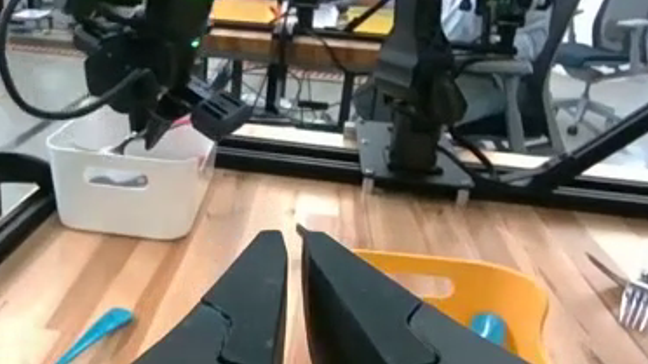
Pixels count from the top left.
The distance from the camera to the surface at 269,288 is 0.078 meters.
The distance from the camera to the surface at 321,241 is 0.100 meters.
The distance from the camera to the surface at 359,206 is 0.624 meters.
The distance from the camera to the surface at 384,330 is 0.069 meters.
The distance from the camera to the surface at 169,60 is 0.453 meters.
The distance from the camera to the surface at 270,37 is 1.633 meters.
